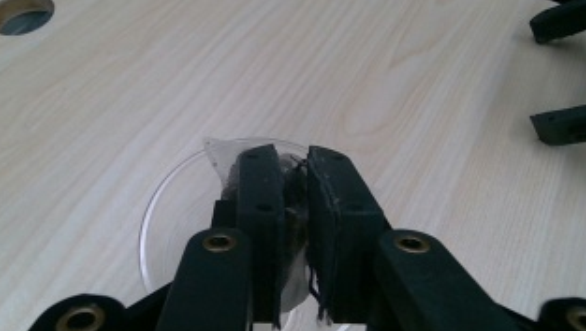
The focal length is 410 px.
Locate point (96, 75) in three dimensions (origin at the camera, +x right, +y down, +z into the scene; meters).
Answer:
(-0.135, -0.062, 0.267)

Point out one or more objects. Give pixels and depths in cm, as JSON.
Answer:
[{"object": "small dark tea packet", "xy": [293, 187], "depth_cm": 10.9}, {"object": "cup", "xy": [167, 208], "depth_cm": 22.3}]

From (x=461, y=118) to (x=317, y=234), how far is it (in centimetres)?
21.9

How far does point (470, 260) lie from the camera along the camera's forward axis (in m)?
0.226

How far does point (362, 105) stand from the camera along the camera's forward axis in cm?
27.5

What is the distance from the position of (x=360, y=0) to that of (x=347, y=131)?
0.434 feet

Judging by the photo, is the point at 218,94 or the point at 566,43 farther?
the point at 566,43

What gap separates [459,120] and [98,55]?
0.252m

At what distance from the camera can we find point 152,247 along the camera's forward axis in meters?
0.211

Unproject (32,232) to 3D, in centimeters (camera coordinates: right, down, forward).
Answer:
(-14.1, 3.7, 20.7)

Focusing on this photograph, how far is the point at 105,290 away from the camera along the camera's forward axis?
0.197m

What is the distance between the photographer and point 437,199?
0.802 feet

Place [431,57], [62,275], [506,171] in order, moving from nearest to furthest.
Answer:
[62,275]
[506,171]
[431,57]

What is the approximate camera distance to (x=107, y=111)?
0.829 ft

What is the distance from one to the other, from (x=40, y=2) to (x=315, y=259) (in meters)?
0.330

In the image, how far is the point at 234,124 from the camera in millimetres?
257

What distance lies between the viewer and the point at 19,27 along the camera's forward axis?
0.289 metres

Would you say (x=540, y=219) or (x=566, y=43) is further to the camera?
(x=566, y=43)
